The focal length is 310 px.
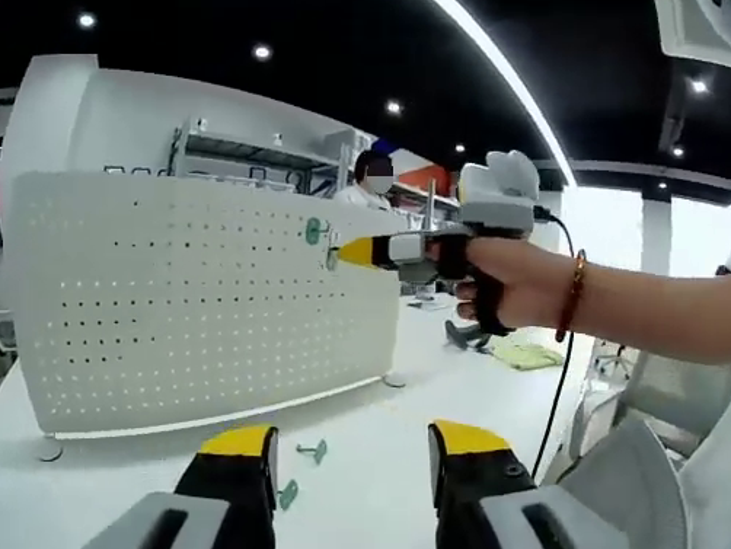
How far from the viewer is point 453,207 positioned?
15.056 ft

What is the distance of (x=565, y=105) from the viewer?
2.661 m

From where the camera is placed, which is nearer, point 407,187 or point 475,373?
point 475,373

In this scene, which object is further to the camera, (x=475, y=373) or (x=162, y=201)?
(x=475, y=373)

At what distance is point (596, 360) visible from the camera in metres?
2.810

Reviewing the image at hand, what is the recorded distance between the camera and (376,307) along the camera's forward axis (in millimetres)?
636

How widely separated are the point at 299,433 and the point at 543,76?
354.6cm

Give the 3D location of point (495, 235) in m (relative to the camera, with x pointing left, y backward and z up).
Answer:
(-0.107, -0.235, 0.032)

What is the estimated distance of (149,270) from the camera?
328 mm

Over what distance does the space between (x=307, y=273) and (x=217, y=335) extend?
0.181 m

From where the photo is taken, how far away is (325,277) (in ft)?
1.752

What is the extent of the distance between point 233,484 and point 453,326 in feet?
3.126

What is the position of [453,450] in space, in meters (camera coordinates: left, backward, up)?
(-0.029, -0.083, -0.055)

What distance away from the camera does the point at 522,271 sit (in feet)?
0.682

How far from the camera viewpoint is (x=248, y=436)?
9.1cm

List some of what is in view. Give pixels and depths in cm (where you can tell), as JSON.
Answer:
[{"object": "white perforated mounting plate", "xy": [166, 312], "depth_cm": 35.1}, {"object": "white table", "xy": [93, 487]}]

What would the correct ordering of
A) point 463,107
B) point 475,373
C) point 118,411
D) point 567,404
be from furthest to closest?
point 463,107, point 475,373, point 567,404, point 118,411

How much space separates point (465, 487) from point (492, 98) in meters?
3.987
